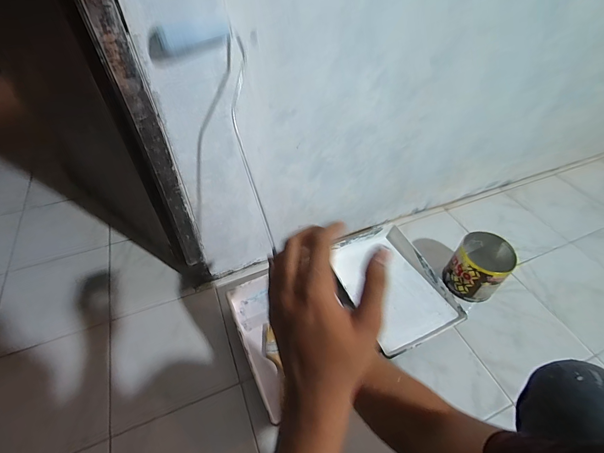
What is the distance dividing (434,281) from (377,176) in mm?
380

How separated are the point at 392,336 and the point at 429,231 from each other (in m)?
0.497

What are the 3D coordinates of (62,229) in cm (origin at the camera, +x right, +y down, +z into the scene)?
(-88.3, 0.9, 113.6)

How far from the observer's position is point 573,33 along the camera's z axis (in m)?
1.025

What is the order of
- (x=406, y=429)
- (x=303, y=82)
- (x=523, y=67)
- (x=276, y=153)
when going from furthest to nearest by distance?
(x=523, y=67) > (x=276, y=153) > (x=303, y=82) > (x=406, y=429)

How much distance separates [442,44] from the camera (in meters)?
0.737

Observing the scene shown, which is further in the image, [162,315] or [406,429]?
[162,315]

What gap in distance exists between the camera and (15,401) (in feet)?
2.491

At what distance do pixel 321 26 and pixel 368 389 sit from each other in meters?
0.642

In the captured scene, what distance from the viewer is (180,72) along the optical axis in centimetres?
54.8

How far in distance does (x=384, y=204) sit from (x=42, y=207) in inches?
51.30

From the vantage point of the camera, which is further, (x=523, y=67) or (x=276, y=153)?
(x=523, y=67)

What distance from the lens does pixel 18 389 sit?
779 mm

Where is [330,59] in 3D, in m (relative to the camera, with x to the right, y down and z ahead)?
(0.061, -0.349, 0.644)

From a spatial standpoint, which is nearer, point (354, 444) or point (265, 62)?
point (265, 62)

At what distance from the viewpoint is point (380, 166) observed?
976mm

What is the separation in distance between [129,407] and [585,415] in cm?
88.6

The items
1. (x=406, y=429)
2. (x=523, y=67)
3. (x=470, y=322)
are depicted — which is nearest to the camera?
(x=406, y=429)

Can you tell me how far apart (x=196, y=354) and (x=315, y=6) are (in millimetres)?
860

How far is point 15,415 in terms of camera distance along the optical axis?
0.738 meters

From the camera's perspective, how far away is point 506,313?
3.312ft

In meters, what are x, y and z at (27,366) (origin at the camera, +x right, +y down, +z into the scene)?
(-0.737, 0.375, 0.826)

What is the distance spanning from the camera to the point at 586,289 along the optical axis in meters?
1.056
